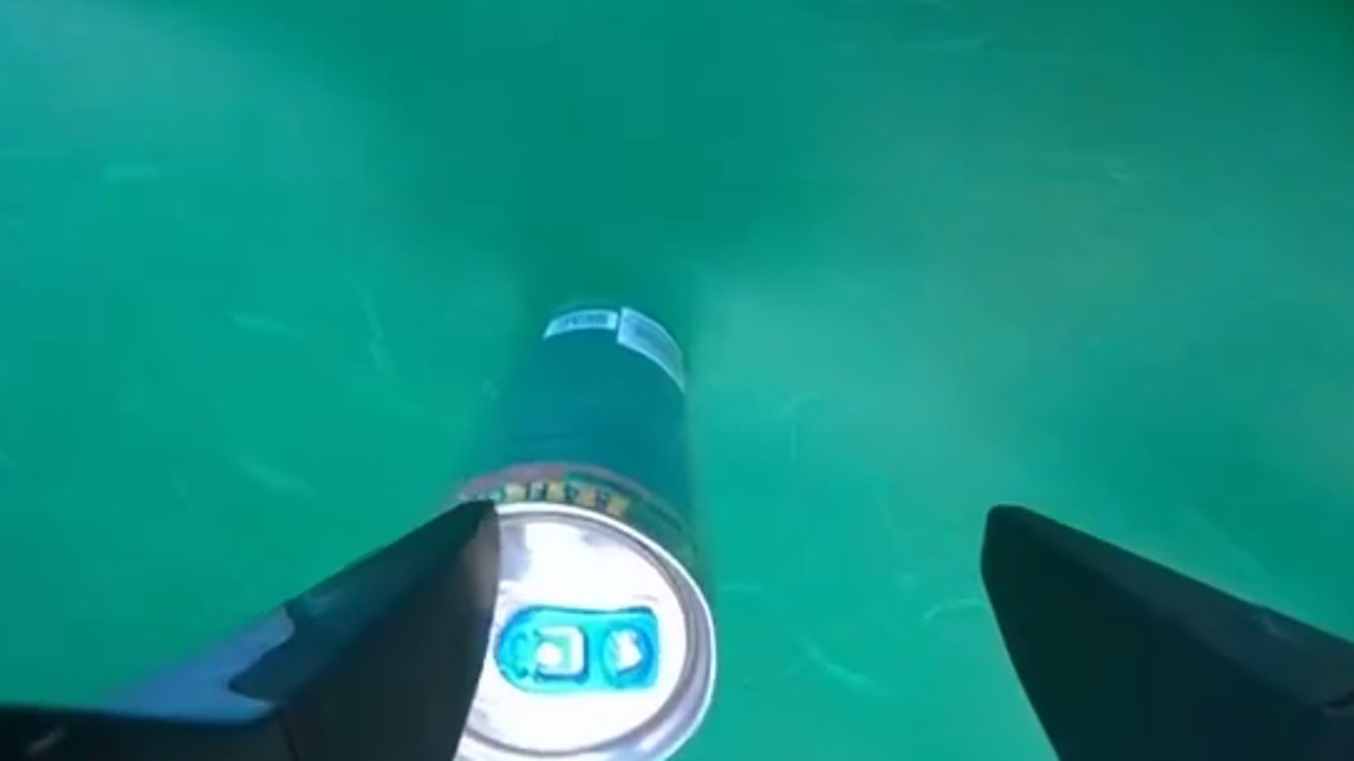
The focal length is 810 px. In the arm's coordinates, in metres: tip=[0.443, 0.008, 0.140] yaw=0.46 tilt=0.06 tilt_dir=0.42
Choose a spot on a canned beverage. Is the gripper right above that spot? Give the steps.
Canned beverage: at (594, 692)
Where the gripper would land: (678, 296)
Gap right in the image: about -0.022 m
Gap up in the image: about -0.028 m
Image right, in the arm's axes = (cos(yaw), sin(yaw)) = (cos(0.46), sin(0.46)) = (0.896, 0.444)
Image up, in the arm's axes = (-sin(yaw), cos(yaw)) = (-0.444, 0.896)
Move = gap right * image right + gap up * image up = -0.022 * (0.896, 0.444) + (-0.028) * (-0.444, 0.896) = (-0.007, -0.035) m
New position = tip + move = (0.443, 0.008) + (-0.007, -0.035) = (0.436, -0.027) m
Distance to move = sqrt((-0.007)^2 + (-0.035)^2) = 0.036 m
Lined up (within 0.02 m)? 0.036 >= 0.02, so no
